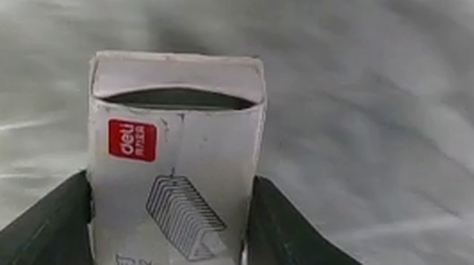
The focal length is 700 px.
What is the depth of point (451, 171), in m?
0.17
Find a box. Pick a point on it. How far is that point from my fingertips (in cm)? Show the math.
Where the fingertips would meet: pixel (167, 193), depth ≈ 14.9 cm
Box: pixel (173, 118), depth ≈ 12.6 cm
Forward = object depth - fingertip depth = 12.6 - 14.9 = -2.3 cm
Right of the fingertips ≈ 0.2 cm
Down from the fingertips ≈ -1.6 cm
Straight-line distance = sqrt(forward^2 + right^2 + down^2) = sqrt((-2.3)^2 + 0.2^2 + (-1.6)^2) = 2.8 cm
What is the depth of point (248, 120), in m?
0.13
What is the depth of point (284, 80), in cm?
15.5
